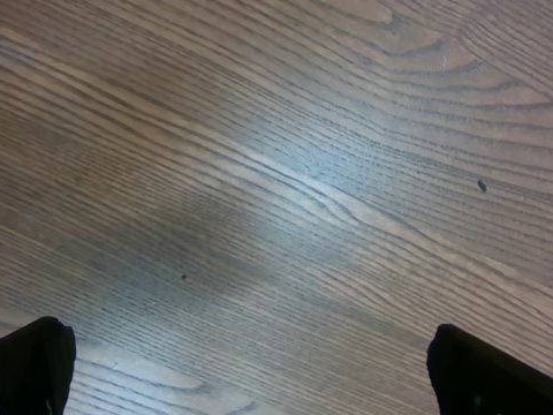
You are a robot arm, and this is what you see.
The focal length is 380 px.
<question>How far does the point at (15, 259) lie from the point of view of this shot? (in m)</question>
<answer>0.23m, roughly.</answer>
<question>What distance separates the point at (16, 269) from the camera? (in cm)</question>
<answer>23cm or so.</answer>
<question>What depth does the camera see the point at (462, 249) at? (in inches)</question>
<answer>It's 11in away.</answer>
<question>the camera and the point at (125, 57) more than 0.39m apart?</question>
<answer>Nope</answer>
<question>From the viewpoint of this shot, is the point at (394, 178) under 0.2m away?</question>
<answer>Nope</answer>
